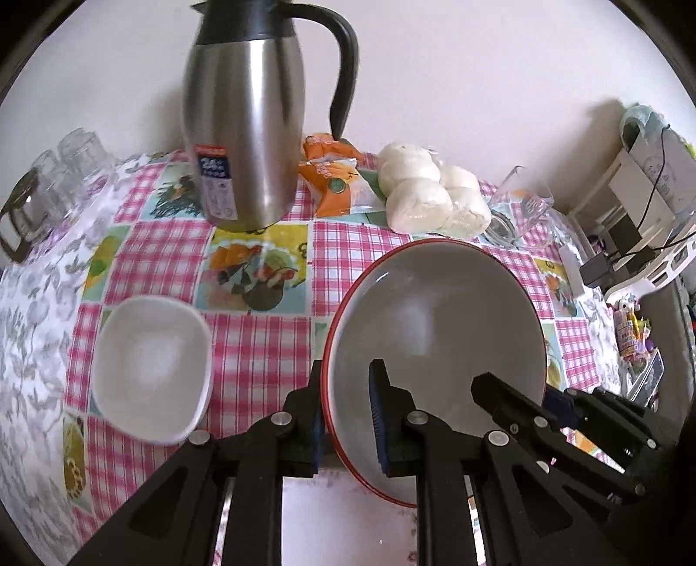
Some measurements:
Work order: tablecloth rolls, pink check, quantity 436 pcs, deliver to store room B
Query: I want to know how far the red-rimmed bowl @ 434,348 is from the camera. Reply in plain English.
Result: Close to 14 centimetres.
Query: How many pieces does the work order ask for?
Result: 436 pcs
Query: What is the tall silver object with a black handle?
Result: It is a metal thermos jug.
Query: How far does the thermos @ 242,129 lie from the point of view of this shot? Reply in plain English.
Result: 18 centimetres, roughly.
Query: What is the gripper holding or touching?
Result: It appears to be holding a large bowl with a red rim.
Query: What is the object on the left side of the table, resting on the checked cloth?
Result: It is an empty white bowl.
